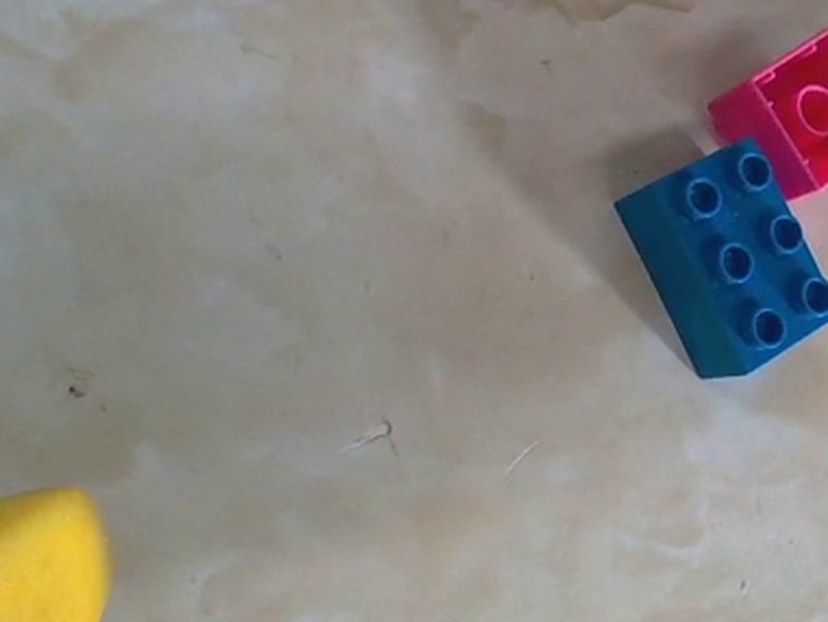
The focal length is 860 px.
To centre the pink lego at (811,112) in the shot, which way should the camera pan, left or right?
Options: right | left
right
Taking the top-left corner as the origin, which would have the minimum y pixel coordinate, the blue lego at (716,231) or the pink lego at (811,112)?
Options: the blue lego | the pink lego
the pink lego
If the picture loses rows of pixels from its top, does the blue lego at (716,231) outlast the pink lego at (811,112)?
Options: no | yes
yes
